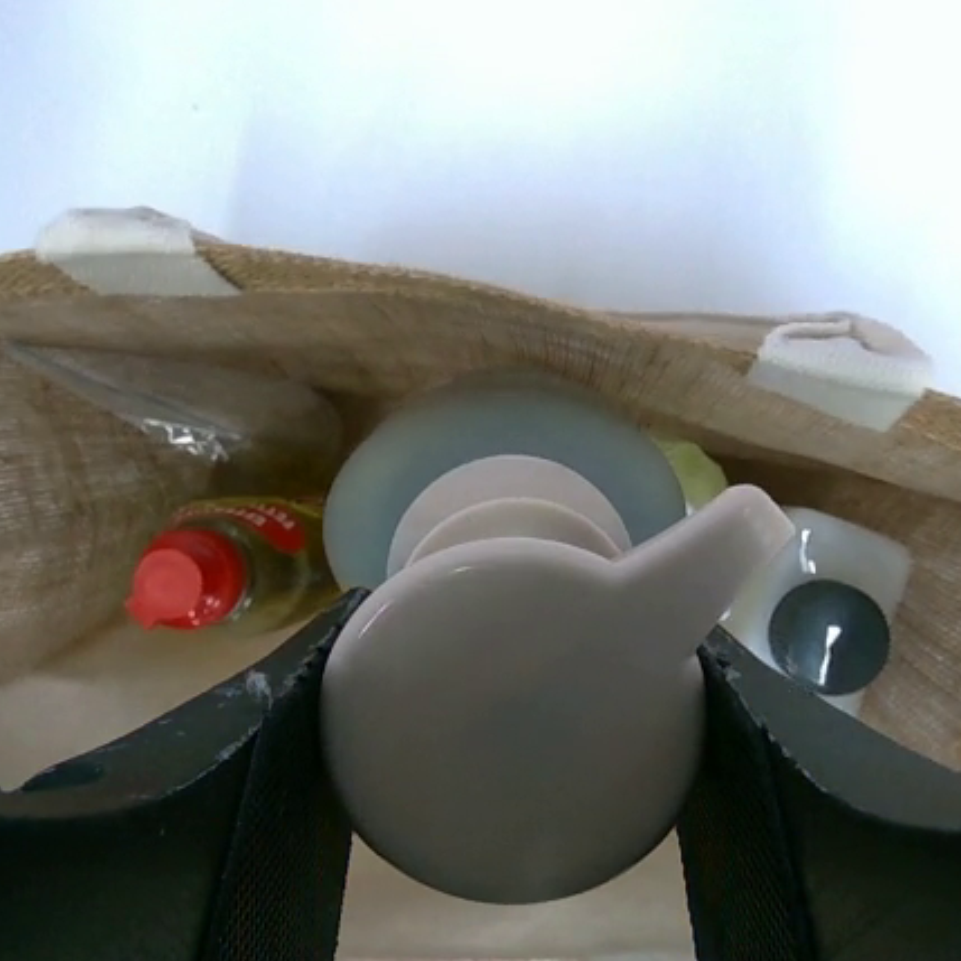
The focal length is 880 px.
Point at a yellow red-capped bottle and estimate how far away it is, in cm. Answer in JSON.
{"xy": [213, 574], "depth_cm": 25.1}
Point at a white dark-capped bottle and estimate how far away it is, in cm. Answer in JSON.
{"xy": [829, 623], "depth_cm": 27.1}
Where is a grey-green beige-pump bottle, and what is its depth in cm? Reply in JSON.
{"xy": [505, 715], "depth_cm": 10.5}
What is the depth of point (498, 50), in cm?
44.8
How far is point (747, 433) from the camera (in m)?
0.278
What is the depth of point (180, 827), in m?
0.063
